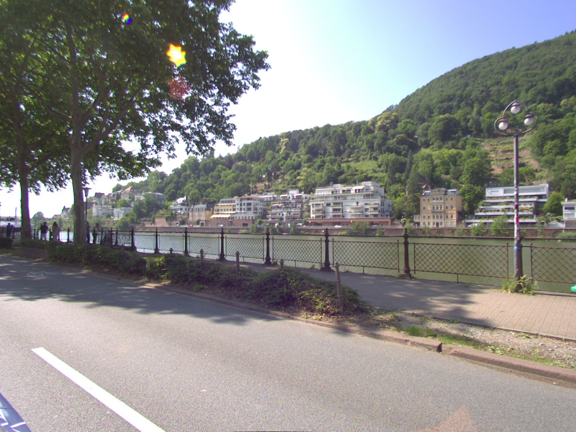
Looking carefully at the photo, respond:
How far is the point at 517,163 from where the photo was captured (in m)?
7.65

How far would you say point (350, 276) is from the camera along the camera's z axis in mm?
10164

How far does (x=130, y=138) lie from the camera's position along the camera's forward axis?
104 feet

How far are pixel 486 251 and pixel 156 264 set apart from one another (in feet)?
27.3

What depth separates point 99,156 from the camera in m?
30.0

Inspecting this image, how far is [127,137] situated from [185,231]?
1554cm

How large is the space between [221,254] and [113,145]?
21.1 metres

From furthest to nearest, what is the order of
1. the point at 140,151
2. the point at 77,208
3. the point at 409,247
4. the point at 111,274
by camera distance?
1. the point at 140,151
2. the point at 77,208
3. the point at 111,274
4. the point at 409,247

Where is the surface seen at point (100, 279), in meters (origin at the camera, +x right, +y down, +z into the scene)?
(-5.64, 1.86, 10.61)

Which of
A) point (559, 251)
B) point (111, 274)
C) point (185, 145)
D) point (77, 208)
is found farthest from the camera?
point (185, 145)

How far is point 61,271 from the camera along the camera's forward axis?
1207 cm

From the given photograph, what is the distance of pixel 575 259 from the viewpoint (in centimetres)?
748

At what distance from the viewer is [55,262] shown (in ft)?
47.8

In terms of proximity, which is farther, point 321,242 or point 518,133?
point 321,242

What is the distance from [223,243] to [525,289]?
1009 centimetres

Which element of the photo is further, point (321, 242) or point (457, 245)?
point (321, 242)

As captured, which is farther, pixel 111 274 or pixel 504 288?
pixel 111 274

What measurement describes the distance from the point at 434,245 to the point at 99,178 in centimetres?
3967

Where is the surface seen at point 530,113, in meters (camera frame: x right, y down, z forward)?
(4.89, -2.01, 7.45)

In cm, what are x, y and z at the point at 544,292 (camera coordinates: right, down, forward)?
(523, 152, 756)

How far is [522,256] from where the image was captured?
762 cm

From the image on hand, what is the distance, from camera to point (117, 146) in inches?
1156

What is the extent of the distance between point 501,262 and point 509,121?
3.01 m
